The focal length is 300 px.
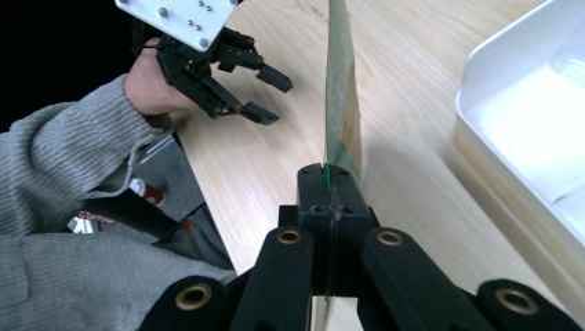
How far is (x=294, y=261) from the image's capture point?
63 mm

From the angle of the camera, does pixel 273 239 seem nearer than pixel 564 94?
Yes

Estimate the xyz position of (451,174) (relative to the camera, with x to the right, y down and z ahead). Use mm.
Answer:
(154, 9, 288)

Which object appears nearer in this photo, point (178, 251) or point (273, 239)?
point (273, 239)

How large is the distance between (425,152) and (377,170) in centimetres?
5.1

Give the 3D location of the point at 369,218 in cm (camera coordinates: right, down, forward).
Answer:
(2.0, 1.4, 7.9)

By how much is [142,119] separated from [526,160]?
40.8 cm

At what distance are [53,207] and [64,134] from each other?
11.6cm

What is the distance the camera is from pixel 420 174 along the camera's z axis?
298 millimetres

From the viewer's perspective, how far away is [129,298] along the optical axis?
1.218 ft

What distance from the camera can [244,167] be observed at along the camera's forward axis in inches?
14.78

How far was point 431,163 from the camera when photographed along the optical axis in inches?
11.73

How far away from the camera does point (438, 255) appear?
0.269 meters

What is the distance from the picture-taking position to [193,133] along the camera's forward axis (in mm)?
427

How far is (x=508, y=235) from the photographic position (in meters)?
0.256

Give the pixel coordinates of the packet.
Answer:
(340, 104)

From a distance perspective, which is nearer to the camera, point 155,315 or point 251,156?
point 155,315

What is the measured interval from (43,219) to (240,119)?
0.994 ft
